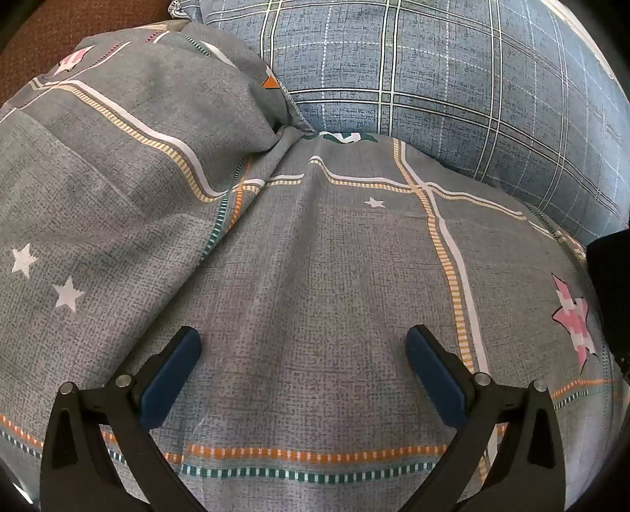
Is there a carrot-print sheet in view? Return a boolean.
False
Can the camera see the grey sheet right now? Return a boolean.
True
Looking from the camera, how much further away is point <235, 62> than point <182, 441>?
About 12.2 centimeters
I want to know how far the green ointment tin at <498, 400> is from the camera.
I don't see any green ointment tin in this image.
